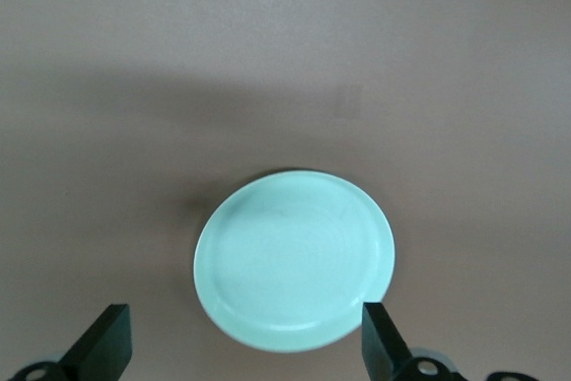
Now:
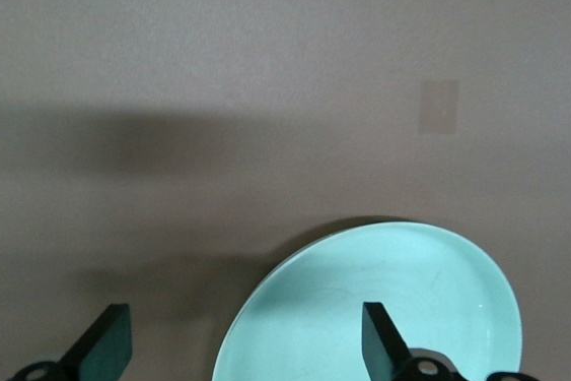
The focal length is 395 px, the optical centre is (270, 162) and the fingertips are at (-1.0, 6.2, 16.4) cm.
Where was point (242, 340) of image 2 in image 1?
[214, 235]
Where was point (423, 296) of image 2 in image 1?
[334, 222]
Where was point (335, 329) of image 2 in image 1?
[275, 236]
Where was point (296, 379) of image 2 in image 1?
[249, 265]
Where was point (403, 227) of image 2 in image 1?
[320, 175]
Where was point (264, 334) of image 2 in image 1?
[228, 234]
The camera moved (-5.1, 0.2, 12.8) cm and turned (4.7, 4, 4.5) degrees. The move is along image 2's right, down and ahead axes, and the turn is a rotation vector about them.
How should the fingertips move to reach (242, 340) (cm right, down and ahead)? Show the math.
Same point in image 1: (214, 235)
Lens distortion: small
Corrected for the turn = (214, 235) rotated by (-4.7, -4, -4.5) degrees = (192, 276)
Parallax in y = 276 - 340 = -64 px
Pixels from centre = 276 - 162 = 114 px
Depth = (focal length * move down - pixels from centre * move ahead) / parallax = (395 * 0.2 - 114 * 12.8) / (-64) = (79 - 1459.2) / (-64) = -1380.2 / (-64) = 21.6 cm
Right of the camera = (x - centre x) * depth / focal length = (242 - 270) * 21.6 / 395 = -1.5 cm
Down from the camera = (y - centre y) * depth / focal length = (340 - 162) * 21.6 / 395 = 9.7 cm
From the fingertips = (right, down, depth) - fingertips = (-1.5, 9.7, 21.6) - (-1.0, 6.2, 16.4) = (-0.5, 3.5, 5.2) cm
If I closed now, would that point be between the fingertips? no
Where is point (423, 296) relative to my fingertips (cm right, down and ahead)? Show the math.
Same point in image 1: (334, 222)
Lens distortion: small
Corrected for the turn = (334, 222) rotated by (-4.7, -4, -4.5) degrees = (313, 251)
Parallax in x = 313 - 423 = -110 px
Pixels from centre = 313 - 270 = 43 px
Depth = (focal length * move right - pixels from centre * move ahead) / parallax = (395 * (-5.1) - 43 * 12.8) / (-110) = (-2014.5 - 550.4) / (-110) = -2564.9 / (-110) = 23.3 cm
Right of the camera = (x - centre x) * depth / focal length = (423 - 270) * 23.3 / 395 = 9.0 cm
Down from the camera = (y - centre y) * depth / focal length = (296 - 162) * 23.3 / 395 = 7.9 cm
From the fingertips = (right, down, depth) - fingertips = (9.0, 7.9, 23.3) - (-1.0, 6.2, 16.4) = (10.0, 1.7, 6.9) cm
If I closed now, would that point be between the fingertips? no
